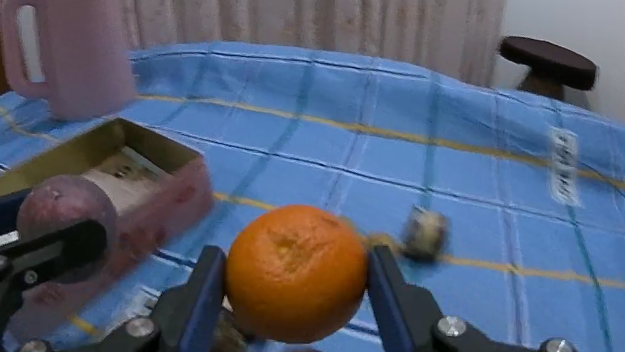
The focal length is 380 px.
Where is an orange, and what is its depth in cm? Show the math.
Location: (296, 265)
Endpoints: (225, 274), (366, 274)
Apparent size = 366 - 225 = 141 px
True size ≈ 4.2 cm
Distance = focal length · true size / apparent size = 380 · 4.2 / 141 = 11.3 cm
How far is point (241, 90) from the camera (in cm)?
47.4
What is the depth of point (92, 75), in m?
0.445
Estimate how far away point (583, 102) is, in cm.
183.3
